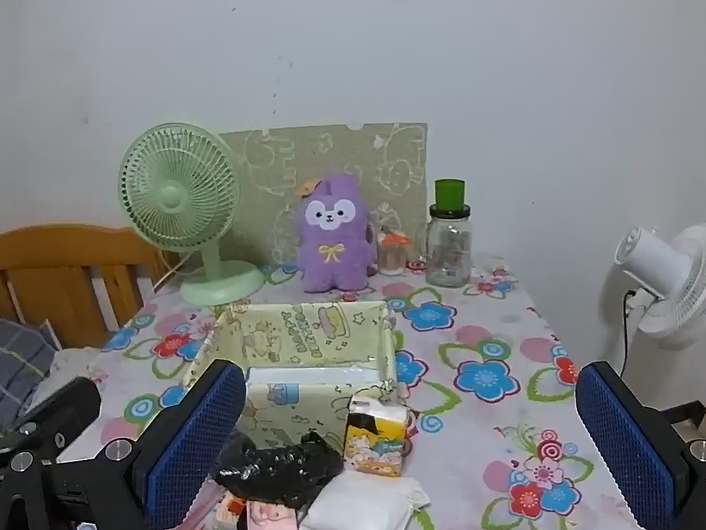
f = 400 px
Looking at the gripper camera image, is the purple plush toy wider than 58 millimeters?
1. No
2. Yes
2

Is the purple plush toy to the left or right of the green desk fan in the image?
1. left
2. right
2

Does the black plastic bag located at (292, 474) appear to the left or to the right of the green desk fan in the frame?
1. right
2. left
1

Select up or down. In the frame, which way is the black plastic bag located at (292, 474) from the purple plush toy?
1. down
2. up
1

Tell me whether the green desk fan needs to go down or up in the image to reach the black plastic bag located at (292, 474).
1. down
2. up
1

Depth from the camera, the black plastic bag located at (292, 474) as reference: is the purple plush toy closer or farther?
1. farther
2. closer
1

